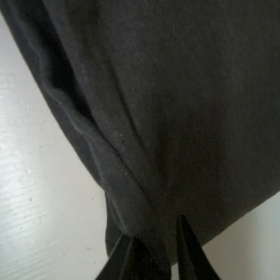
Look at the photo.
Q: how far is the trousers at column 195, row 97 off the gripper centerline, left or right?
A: right: 3.1 cm
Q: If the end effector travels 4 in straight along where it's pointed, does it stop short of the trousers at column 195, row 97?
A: no
